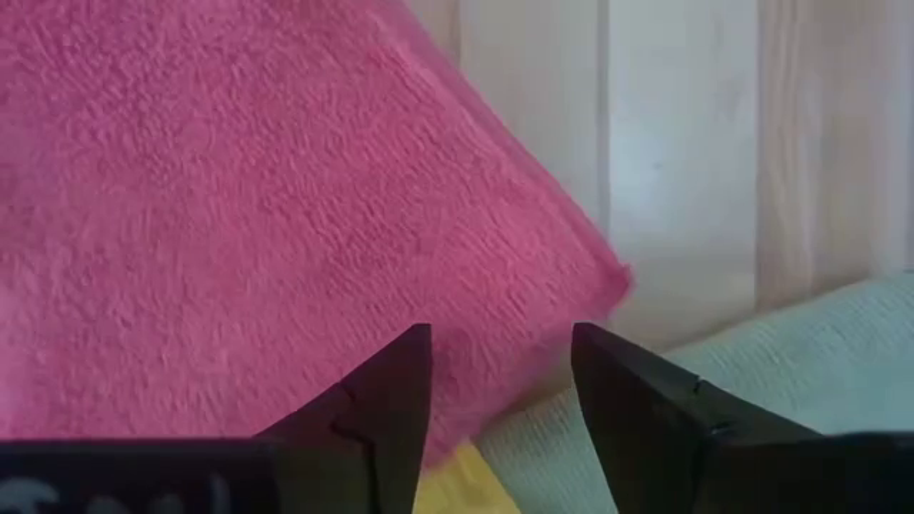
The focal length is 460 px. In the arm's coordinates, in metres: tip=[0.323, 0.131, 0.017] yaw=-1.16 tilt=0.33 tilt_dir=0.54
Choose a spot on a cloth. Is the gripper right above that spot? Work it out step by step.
Cloth: at (814, 361)
Spot straight below the gripper: (500, 323)
Offset right in the picture ≈ 0.081 m
Offset up in the picture ≈ -0.008 m
Picture right, in the arm's axes = (cos(yaw), sin(yaw)) = (cos(-1.16), sin(-1.16)) = (0.399, -0.917)
Picture up, in the arm's axes = (-sin(yaw), cos(yaw)) = (0.917, 0.399)
Move = offset right · picture right + offset up · picture up = 0.081 · (0.399, -0.917) + (-0.008) · (0.917, 0.399) = (0.025, -0.077) m
Target = tip + move = (0.323, 0.131) + (0.025, -0.077) = (0.348, 0.054) m
Length of the move = √(0.025² + (-0.077)²) = 0.081 m
Lined up (within 0.02 m)? 0.081 ≥ 0.02, so no
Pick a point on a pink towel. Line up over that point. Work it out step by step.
Pink towel: at (277, 199)
Spot straight below the gripper: (500, 323)
Offset right in the picture ≈ -0.062 m
Offset up in the picture ≈ 0.035 m
Picture right, in the arm's axes = (cos(yaw), sin(yaw)) = (cos(-1.16), sin(-1.16)) = (0.399, -0.917)
Picture up, in the arm's axes = (-sin(yaw), cos(yaw)) = (0.917, 0.399)
Move = offset right · picture right + offset up · picture up = -0.062 · (0.399, -0.917) + 0.035 · (0.917, 0.399) = (0.007, 0.071) m
Target = tip + move = (0.323, 0.131) + (0.007, 0.071) = (0.330, 0.202) m
Length of the move = √(0.007² + 0.071²) = 0.071 m
Lined up before moving (within 0.02 m)? 0.071 ≥ 0.02, so no
